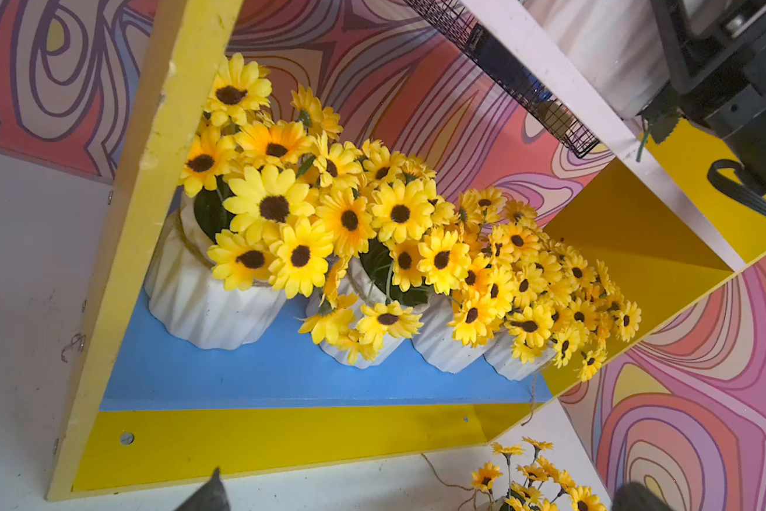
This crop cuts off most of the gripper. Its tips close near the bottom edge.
### Find the distance between the blue board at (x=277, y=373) and the camera. Answer in a sentence.
The image puts the blue board at a depth of 11.8 inches.

### left or right to line up w/ the blue board? Answer in a sentence.
In the photo, the blue board is found to the left of the gripper.

